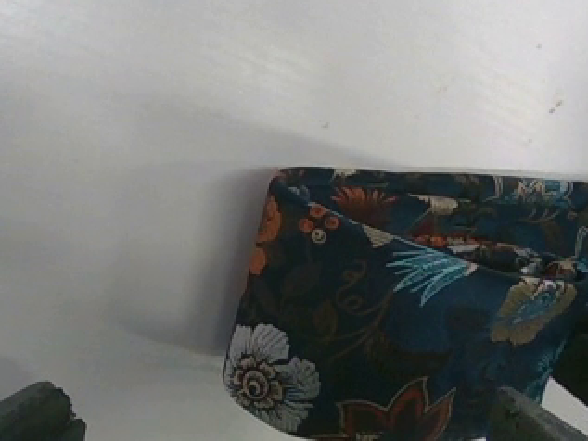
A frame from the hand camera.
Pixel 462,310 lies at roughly 158 mm from the camera.
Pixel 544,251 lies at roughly 223 mm from the camera.
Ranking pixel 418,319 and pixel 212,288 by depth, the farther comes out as pixel 212,288.
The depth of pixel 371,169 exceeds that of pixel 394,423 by 42 mm.
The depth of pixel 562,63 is 231 mm.
